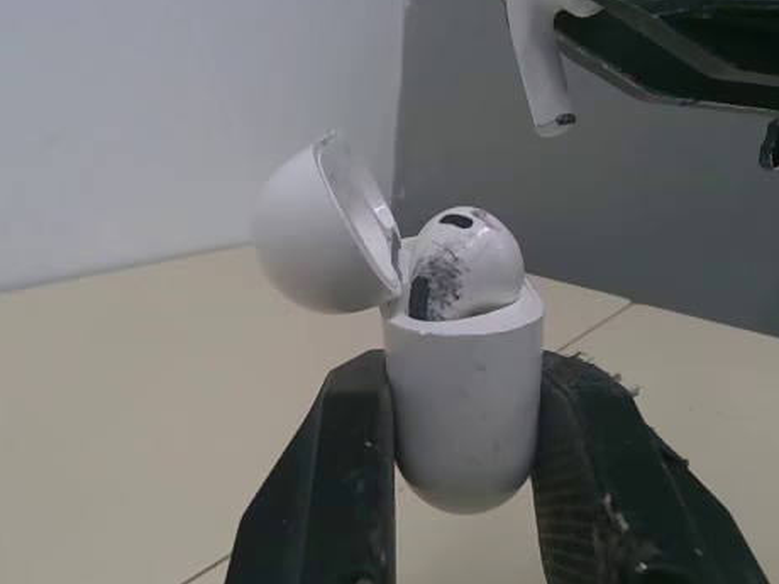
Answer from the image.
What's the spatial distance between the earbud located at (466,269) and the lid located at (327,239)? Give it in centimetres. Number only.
1.6
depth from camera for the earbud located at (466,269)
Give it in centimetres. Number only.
7.6
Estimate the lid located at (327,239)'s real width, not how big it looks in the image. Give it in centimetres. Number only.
1.7
